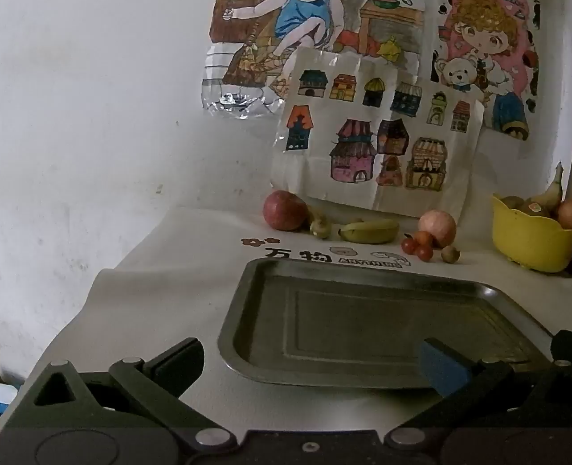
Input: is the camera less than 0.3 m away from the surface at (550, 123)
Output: no
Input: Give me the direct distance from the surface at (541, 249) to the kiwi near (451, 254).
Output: The distance is about 173 mm.
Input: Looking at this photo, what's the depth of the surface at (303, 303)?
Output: The depth is 302 mm.
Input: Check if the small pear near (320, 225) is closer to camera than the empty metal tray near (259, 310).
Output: no
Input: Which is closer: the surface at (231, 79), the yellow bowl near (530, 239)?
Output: The yellow bowl near (530, 239) is nearer the lens.
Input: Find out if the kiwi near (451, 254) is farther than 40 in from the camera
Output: no
